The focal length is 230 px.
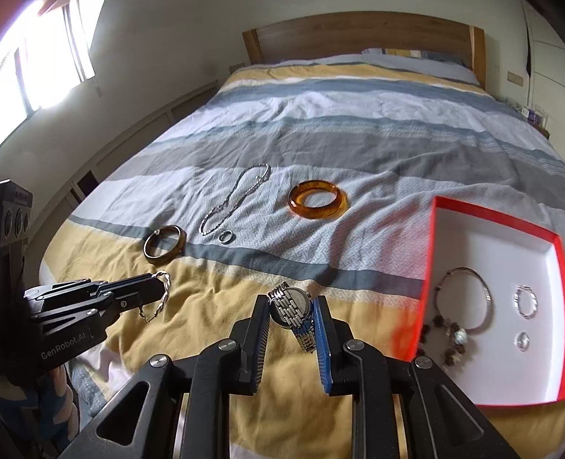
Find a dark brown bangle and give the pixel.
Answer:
(165, 245)

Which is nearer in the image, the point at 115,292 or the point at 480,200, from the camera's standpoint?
the point at 115,292

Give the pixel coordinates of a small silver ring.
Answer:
[226,237]

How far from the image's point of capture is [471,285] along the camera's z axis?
0.168 metres

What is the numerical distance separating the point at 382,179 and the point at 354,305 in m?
0.203

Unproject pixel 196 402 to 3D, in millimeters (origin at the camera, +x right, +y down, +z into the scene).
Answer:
(-23, 45, 43)

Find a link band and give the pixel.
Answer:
(293, 317)

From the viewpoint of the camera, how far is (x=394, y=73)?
906mm

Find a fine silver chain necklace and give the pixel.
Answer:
(235, 203)

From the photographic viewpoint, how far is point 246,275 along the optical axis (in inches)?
9.68

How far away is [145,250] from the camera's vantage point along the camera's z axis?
1.010 ft

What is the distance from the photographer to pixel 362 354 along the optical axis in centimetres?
6.4

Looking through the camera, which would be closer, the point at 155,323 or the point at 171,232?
the point at 155,323

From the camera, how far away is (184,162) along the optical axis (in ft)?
1.698

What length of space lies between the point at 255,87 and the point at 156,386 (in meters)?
1.380

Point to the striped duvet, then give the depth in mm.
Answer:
(323, 140), 431 mm

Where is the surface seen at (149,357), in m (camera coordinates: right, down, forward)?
(-0.148, 0.136, 0.187)

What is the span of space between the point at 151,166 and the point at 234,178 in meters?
0.379

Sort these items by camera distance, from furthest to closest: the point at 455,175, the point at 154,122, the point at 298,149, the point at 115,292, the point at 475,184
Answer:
the point at 154,122 > the point at 298,149 > the point at 455,175 > the point at 475,184 > the point at 115,292

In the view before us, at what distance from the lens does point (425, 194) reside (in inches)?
10.44

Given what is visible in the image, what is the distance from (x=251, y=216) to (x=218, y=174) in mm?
170

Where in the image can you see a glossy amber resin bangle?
(317, 203)

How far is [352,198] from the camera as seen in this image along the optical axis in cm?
29.7
